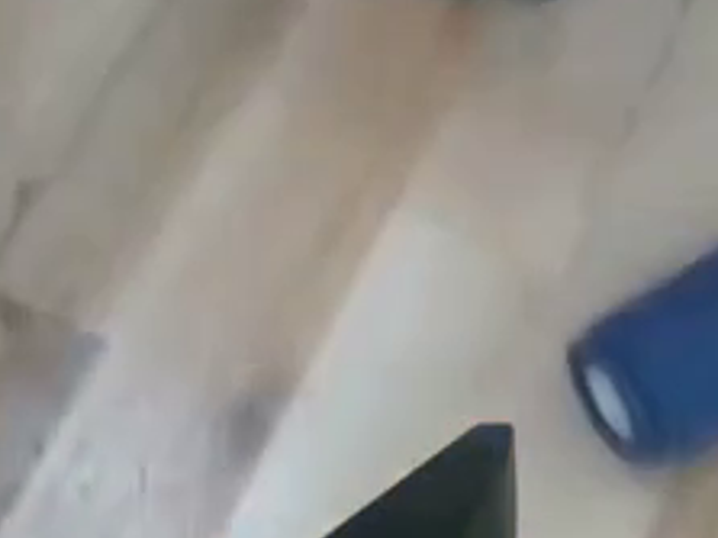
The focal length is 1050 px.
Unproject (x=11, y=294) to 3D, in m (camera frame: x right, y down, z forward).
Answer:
(-0.077, 0.006, 0.264)

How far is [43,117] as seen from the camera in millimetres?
278

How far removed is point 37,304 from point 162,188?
0.128 feet

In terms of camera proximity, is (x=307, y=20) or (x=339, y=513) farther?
(x=307, y=20)

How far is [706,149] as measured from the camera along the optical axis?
10.49 inches

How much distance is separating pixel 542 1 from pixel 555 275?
0.079 m

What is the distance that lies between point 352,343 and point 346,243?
1.00 inches

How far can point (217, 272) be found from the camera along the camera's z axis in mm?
263

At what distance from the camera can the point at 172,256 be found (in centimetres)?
26.5

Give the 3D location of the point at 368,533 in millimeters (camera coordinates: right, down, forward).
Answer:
(1, 20, 80)

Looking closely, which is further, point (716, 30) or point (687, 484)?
point (716, 30)

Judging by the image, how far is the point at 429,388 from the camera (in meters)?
0.251

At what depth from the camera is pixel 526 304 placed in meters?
0.256

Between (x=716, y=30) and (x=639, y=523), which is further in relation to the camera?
(x=716, y=30)

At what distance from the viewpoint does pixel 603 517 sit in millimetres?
239

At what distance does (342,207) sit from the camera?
0.267 metres

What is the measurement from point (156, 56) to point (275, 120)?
3.4 cm

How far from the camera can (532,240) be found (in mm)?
261

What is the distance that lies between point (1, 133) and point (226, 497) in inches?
4.14

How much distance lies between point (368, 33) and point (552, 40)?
0.049m

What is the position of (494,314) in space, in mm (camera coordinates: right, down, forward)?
(34, 11, 256)
